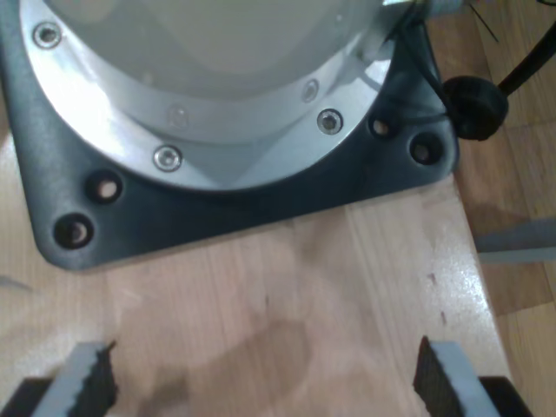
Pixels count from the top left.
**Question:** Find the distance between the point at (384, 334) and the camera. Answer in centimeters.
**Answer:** around 18.5 cm

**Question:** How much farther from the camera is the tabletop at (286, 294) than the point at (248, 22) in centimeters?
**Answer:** around 11.1 cm

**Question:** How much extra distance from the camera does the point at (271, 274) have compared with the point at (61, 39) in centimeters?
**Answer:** around 8.8 cm

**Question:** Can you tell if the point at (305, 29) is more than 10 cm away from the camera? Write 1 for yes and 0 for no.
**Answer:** 0

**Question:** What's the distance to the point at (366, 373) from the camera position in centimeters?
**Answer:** around 18.2 cm

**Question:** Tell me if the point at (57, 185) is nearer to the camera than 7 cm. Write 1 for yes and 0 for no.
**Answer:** 0

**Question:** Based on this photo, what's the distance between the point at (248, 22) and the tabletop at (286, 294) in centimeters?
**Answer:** around 12.4 cm

